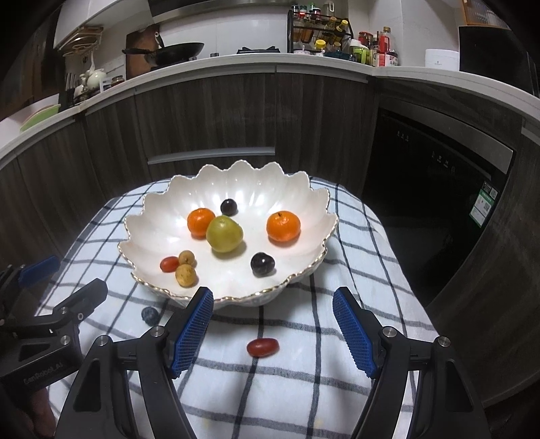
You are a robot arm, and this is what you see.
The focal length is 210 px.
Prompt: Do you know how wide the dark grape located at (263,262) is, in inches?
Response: roughly 1.1 in

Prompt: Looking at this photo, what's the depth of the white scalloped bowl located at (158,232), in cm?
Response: roughly 28.0 cm

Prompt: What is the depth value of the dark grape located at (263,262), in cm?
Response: roughly 23.4 cm

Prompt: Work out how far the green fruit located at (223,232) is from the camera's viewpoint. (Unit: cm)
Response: roughly 24.7 cm

